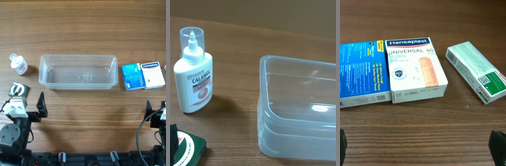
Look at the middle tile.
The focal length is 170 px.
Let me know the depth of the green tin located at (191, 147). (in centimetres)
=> 21.1 cm
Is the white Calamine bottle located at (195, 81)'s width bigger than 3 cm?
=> Yes
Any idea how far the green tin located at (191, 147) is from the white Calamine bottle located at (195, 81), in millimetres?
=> 88 mm
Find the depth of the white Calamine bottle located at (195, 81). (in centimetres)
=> 24.2 cm
